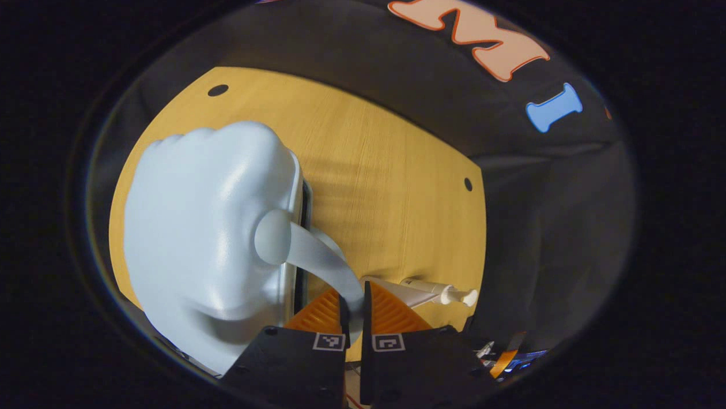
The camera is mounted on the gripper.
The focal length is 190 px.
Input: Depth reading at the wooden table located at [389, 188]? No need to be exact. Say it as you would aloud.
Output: four hundred twenty-two millimetres
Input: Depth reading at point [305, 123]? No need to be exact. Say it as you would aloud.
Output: three hundred sixty-two millimetres
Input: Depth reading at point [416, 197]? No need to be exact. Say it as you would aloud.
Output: four hundred fifty-seven millimetres
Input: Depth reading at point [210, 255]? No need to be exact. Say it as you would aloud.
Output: sixty-eight millimetres
